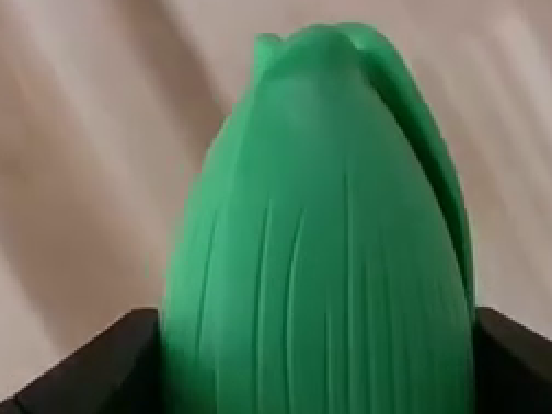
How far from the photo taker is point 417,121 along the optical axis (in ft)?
0.33

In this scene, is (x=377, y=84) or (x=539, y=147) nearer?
(x=377, y=84)

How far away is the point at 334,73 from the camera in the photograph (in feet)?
0.32

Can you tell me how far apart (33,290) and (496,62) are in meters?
0.17

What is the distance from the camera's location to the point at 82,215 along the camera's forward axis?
0.23 m

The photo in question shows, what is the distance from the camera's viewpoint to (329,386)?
3.37 inches

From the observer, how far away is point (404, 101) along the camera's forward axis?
101mm

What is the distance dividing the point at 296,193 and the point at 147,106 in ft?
0.46

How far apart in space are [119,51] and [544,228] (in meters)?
0.15

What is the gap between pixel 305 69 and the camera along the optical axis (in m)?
0.10

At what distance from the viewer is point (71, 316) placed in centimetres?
23.3

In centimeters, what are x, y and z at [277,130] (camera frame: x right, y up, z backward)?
(0.0, 1.0, -9.6)

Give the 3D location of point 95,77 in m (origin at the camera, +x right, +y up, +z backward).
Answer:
(-0.056, 0.040, -0.220)

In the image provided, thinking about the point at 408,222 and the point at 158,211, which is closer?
the point at 408,222

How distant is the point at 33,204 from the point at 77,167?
0.02 m

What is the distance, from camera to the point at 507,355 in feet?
0.29

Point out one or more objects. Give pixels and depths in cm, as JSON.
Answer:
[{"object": "green oval veggie", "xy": [316, 327], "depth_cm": 8.7}]
